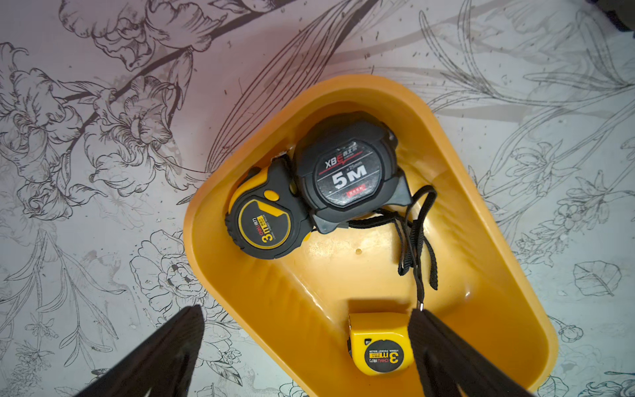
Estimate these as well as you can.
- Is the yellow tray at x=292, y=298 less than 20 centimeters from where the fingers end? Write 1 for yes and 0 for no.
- 1
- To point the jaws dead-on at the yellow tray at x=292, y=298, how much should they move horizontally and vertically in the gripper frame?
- left 1.5 centimeters / down 8.2 centimeters
